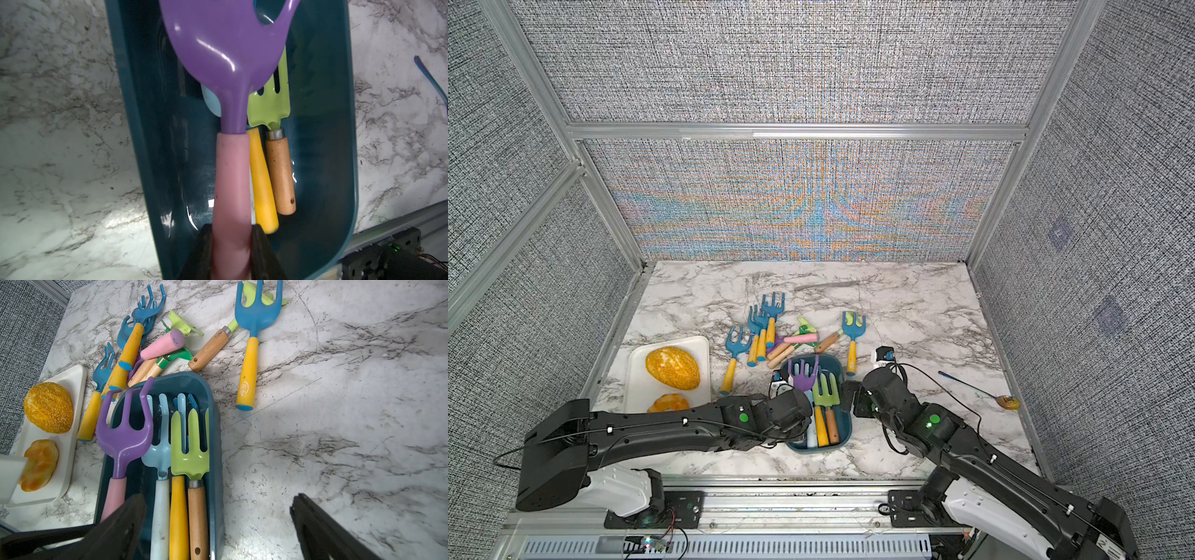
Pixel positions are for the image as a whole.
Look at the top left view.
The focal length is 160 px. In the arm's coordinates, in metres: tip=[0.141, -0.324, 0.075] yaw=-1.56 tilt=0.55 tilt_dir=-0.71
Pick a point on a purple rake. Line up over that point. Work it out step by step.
Purple rake: at (223, 48)
Where the gripper would land: (204, 194)
Error right in the picture ≈ -0.009 m (measured parallel to the ground, though from here the point appears right of the landing spot)
Error up in the picture ≈ 0.091 m
Picture right, in the arm's axes = (cos(yaw), sin(yaw)) = (cos(-1.56), sin(-1.56)) = (0.011, -1.000)
Picture up, in the arm's axes = (-sin(yaw), cos(yaw)) = (1.000, 0.011)
Move = error right * picture right + error up * picture up = -0.009 * (0.011, -1.000) + 0.091 * (1.000, 0.011) = (0.091, 0.010) m
Goal = tip + move = (0.141, -0.324) + (0.091, 0.010) = (0.232, -0.314) m
Distance to move = sqrt(0.091^2 + 0.010^2) = 0.092 m
Already lined up (within 0.02 m)? 0.092 >= 0.02, so no
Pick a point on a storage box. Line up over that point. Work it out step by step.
Storage box: at (319, 157)
Where the gripper would land: (204, 194)
Error right in the picture ≈ 0.111 m
Error up in the picture ≈ 0.032 m
Picture right, in the arm's axes = (cos(yaw), sin(yaw)) = (cos(-1.56), sin(-1.56)) = (0.011, -1.000)
Picture up, in the arm's axes = (-sin(yaw), cos(yaw)) = (1.000, 0.011)
Move = error right * picture right + error up * picture up = 0.111 * (0.011, -1.000) + 0.032 * (1.000, 0.011) = (0.033, -0.111) m
Goal = tip + move = (0.141, -0.324) + (0.033, -0.111) = (0.174, -0.435) m
Distance to move = sqrt(0.033^2 + (-0.111)^2) = 0.116 m
Already lined up (within 0.02 m)? 0.116 >= 0.02, so no
